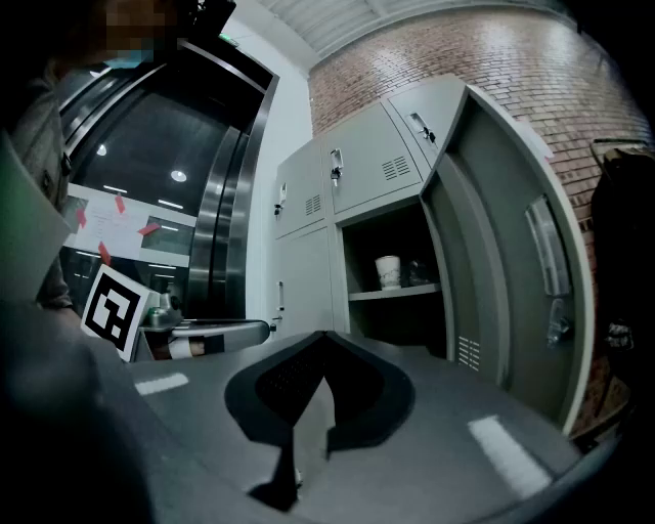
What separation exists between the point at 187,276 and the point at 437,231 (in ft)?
2.816

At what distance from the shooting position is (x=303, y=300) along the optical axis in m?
0.479

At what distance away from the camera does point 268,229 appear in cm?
66.2

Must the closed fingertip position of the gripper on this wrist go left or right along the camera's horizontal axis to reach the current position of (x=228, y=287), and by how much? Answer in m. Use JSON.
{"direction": "left", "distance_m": 0.330}

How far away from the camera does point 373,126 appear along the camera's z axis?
0.422 m

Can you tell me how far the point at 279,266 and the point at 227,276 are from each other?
0.192m

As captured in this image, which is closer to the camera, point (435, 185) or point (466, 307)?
point (466, 307)

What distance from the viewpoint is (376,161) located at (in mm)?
402

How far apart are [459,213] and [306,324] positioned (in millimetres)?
467

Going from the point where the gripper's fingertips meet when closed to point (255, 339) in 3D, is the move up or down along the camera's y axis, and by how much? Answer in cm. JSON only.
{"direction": "down", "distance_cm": 3.9}

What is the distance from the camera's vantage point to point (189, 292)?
0.505 meters

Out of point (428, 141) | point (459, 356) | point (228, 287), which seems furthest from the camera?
point (228, 287)

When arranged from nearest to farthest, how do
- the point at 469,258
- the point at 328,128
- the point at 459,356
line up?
the point at 469,258
the point at 459,356
the point at 328,128

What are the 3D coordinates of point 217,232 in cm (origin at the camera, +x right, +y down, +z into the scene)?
(-51.1, -11.7, 62.8)

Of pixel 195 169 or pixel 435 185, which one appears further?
pixel 195 169

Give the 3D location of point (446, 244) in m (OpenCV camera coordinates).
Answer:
(0.239, -0.028, 0.264)

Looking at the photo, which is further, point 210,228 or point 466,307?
point 210,228

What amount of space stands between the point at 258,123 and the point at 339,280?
3.254 feet

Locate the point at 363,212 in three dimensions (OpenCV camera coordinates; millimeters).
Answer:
(100, -125, 407)

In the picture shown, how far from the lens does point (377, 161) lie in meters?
0.401

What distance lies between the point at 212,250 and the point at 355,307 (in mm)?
654

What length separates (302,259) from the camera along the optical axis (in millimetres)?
513

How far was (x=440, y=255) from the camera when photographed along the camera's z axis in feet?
0.929

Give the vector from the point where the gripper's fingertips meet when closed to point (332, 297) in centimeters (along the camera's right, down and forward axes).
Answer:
(2.0, 5.7, 31.6)

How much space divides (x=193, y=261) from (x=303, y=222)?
1.653 feet

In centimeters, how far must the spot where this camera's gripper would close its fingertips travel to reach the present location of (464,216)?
25.5

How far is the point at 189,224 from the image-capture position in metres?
0.552
